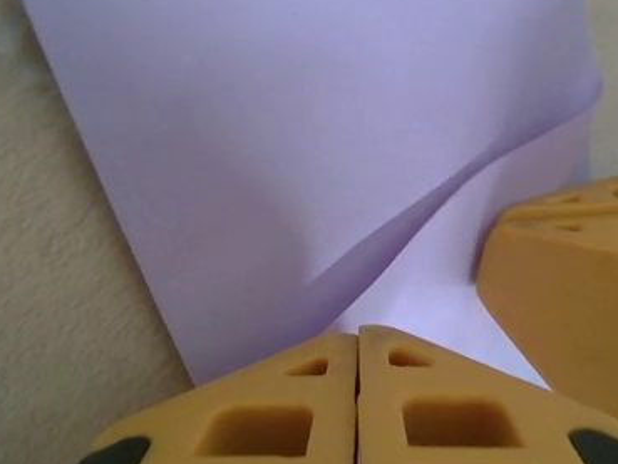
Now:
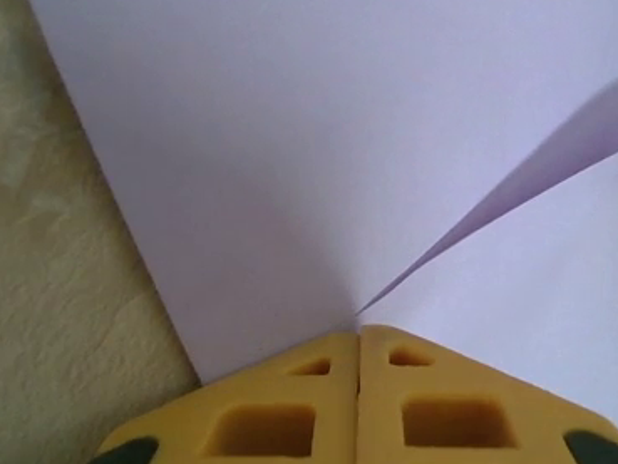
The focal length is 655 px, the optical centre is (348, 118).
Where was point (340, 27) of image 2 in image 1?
out of view
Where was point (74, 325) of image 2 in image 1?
[54, 205]
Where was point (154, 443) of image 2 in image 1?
on the gripper
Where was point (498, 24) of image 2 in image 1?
out of view
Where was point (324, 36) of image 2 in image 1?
out of view
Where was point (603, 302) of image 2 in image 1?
hidden
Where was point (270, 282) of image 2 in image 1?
[239, 193]
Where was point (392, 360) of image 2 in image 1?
on the gripper
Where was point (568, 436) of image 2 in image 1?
on the gripper
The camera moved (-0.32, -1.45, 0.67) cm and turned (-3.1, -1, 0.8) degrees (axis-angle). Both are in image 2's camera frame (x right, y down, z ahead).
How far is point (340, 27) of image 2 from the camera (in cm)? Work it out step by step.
Same point in image 1: out of view, so can't triangulate
Estimated depth ≈ 7.7 cm
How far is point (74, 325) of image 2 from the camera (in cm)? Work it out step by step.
Same point in image 1: (54, 205)
Lens distortion: small
Without the rotation = (54, 205) rotated by (3.1, 1, -0.8) degrees = (70, 173)
Disparity in y = 173 - 325 = -152 px
Pixels from centre = 173 - 118 = 55 px
Depth = (focal length × move down - pixels from centre × move ahead) / disparity = (655 × (-1.45) - 55 × 0.67) / (-152) = (-949.75 - 36.85) / (-152) = -986.6 / (-152) = 6.5 cm
